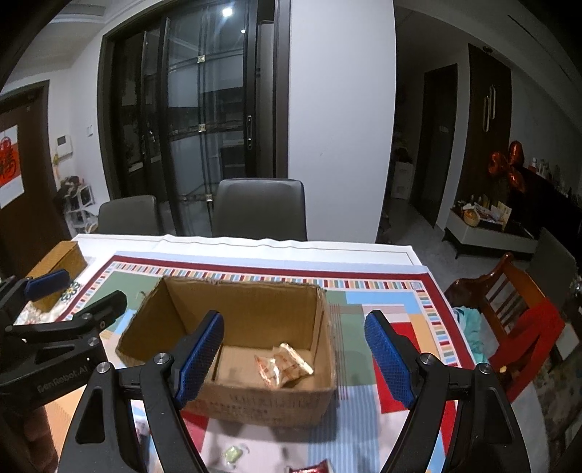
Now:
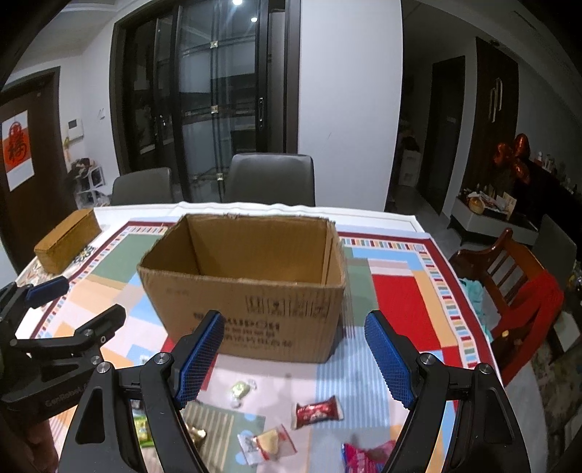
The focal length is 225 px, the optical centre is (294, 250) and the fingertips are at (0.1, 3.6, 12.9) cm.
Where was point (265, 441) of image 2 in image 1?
out of view
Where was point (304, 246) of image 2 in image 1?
[293, 310]
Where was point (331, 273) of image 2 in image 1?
[322, 341]
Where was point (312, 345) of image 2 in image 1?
[304, 412]
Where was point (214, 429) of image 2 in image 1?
out of view
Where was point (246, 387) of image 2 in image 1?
[238, 452]
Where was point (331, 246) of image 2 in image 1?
[321, 317]
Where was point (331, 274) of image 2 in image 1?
[322, 342]
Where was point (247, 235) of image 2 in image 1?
[231, 299]
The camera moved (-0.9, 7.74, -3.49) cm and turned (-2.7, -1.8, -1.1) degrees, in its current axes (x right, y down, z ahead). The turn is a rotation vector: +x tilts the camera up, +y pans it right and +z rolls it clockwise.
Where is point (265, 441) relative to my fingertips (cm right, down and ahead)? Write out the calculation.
Match in image 1: out of view, so can't triangulate
Depth by eye ≈ 18.9 cm
Right of the camera ≈ -3.4 cm
Down from the camera ≈ 22.1 cm
Offset = (right, down, depth) - fingertips = (-3.4, 22.1, 18.9) - (0.1, 3.6, 12.9) = (-3.5, 18.5, 6.0) cm
Would the fingertips close on that exact spot? no
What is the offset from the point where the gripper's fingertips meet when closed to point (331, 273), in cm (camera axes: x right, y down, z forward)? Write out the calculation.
Match in image 1: (322, 341)
Lens distortion: too large to triangulate
Depth by eye ≈ 28.8 cm
Right of the camera ≈ 4.9 cm
Down from the camera ≈ 2.9 cm
Offset = (right, down, depth) - fingertips = (4.9, 2.9, 28.8) - (0.1, 3.6, 12.9) = (4.8, -0.7, 15.9) cm
Would the fingertips close on that exact spot? no
